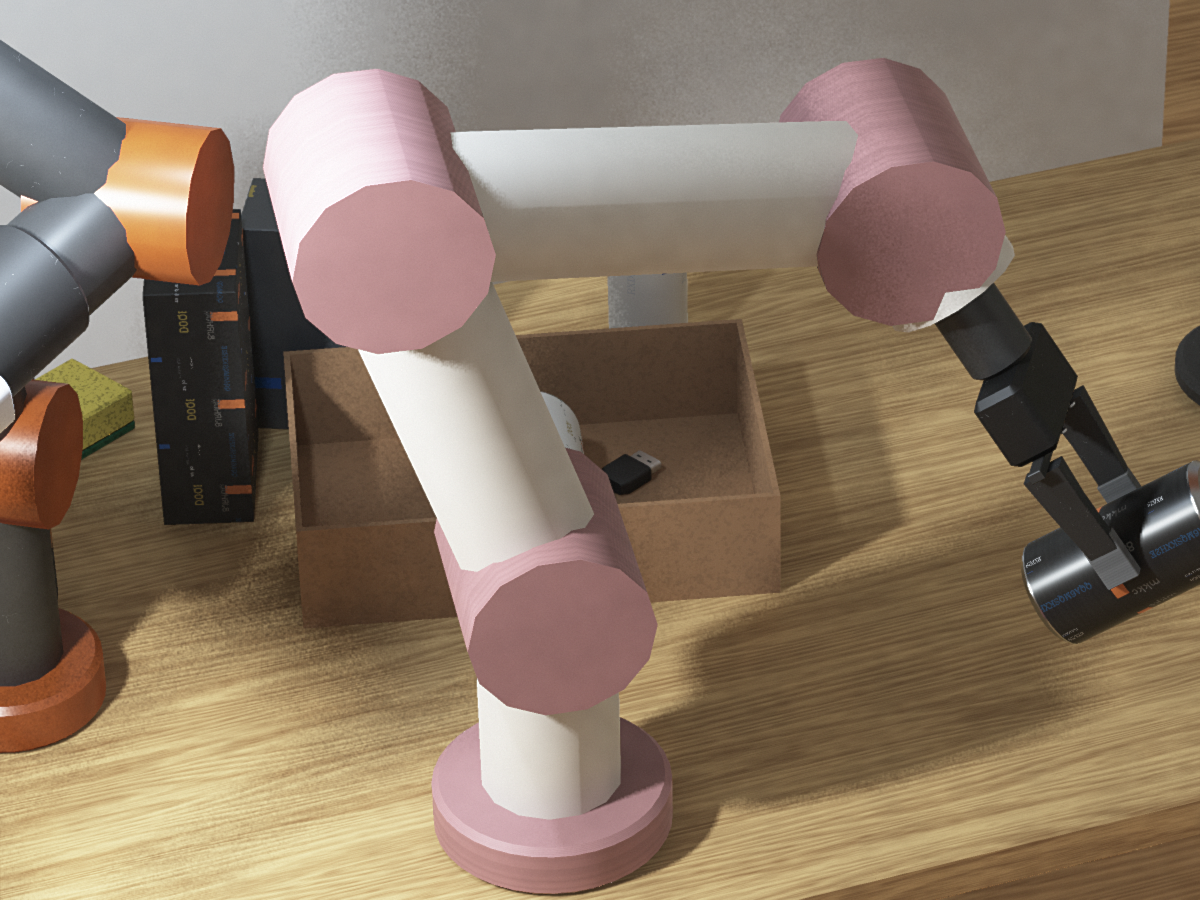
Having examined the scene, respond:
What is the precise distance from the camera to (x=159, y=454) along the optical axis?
2971 mm

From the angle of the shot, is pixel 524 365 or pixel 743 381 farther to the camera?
pixel 743 381

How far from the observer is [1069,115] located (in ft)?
11.960

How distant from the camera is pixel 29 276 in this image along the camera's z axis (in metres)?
2.464

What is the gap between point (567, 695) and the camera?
262.5 centimetres

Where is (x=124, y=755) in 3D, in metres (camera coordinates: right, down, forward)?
(-0.287, 0.184, 2.811)

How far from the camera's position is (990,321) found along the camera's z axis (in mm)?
2654

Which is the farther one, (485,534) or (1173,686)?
(1173,686)

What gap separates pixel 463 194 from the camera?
2434 mm

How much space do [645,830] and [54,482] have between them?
15.86 inches

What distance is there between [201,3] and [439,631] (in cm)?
63.5

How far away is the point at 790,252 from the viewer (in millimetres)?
2588

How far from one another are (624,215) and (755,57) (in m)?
1.017

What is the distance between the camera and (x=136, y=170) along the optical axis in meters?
2.497

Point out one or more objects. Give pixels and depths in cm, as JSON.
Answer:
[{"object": "plug", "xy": [631, 472], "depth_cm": 301.4}]

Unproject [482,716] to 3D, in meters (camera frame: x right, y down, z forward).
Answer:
(-0.068, 0.154, 2.689)

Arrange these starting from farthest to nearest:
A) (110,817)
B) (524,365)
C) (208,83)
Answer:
1. (208,83)
2. (110,817)
3. (524,365)

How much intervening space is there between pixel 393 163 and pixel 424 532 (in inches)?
19.37
